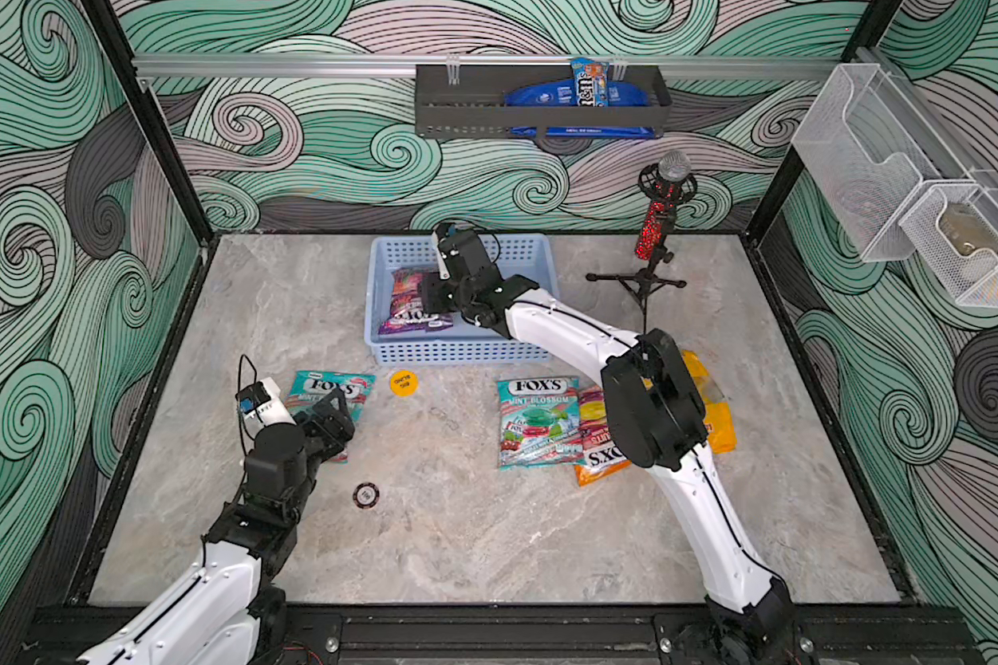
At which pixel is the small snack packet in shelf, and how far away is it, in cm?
(591, 76), 92.8 cm
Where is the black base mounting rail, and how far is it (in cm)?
(909, 652), 74.8 cm
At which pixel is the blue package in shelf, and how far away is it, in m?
(553, 92), 0.944 m
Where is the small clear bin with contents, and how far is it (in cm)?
(958, 231), 68.9 cm
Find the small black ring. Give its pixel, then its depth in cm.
(365, 495), 87.5 cm
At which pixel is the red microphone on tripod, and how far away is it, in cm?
(664, 185), 97.7 cm
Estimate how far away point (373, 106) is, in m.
1.060
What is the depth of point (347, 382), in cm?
99.6
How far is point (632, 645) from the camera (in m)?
0.756
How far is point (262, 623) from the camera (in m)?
0.638
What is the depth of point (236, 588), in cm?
56.8
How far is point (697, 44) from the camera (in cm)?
96.3
